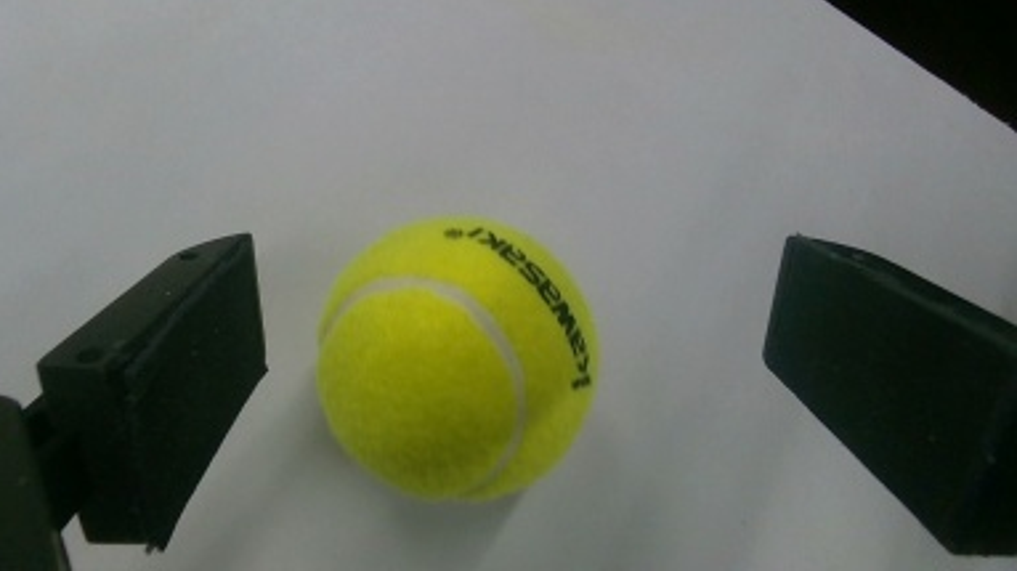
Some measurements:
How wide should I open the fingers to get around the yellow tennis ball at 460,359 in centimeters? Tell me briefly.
6.1 centimeters wide.
